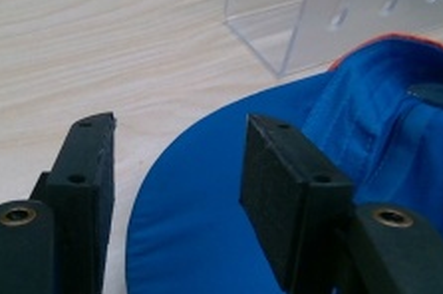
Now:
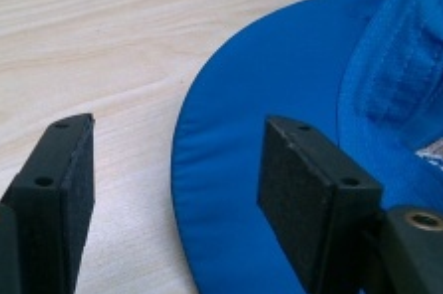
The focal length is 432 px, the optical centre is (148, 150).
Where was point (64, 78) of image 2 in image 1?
[29, 160]
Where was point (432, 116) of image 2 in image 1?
[371, 195]
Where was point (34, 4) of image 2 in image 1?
[3, 84]
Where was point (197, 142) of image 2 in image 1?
[150, 233]
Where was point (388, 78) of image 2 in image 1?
hidden
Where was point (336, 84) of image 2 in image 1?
hidden
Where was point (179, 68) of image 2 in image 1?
[140, 148]
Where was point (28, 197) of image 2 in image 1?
on the gripper
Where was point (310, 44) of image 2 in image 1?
hidden
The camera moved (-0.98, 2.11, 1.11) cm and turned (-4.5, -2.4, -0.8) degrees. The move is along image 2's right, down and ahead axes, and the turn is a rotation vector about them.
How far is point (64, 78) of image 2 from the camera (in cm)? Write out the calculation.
Match in image 1: (29, 160)
Lens distortion: small
Without the rotation = (29, 160) rotated by (4.5, 2.4, 0.8) degrees = (48, 125)
Disparity in y = 125 - 78 = 47 px
Pixels from centre = 125 - 150 = -25 px
Depth = (focal length · move down - pixels from centre · move ahead) / disparity = (432 · 2.11 - (-25) · 1.11) / 47 = (911.52 - (-27.75)) / 47 = 939.27 / 47 = 20.0 cm
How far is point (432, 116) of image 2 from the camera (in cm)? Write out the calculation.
Match in image 1: (371, 195)
Lens distortion: small
Without the rotation = (371, 195) rotated by (4.5, 2.4, 0.8) degrees = (393, 165)
Disparity in y = 165 - 116 = 49 px
Pixels from centre = 165 - 150 = 15 px
Depth = (focal length · move down - pixels from centre · move ahead) / disparity = (432 · 2.11 - 15 · 1.11) / 49 = (911.52 - 16.65) / 49 = 894.87 / 49 = 18.3 cm
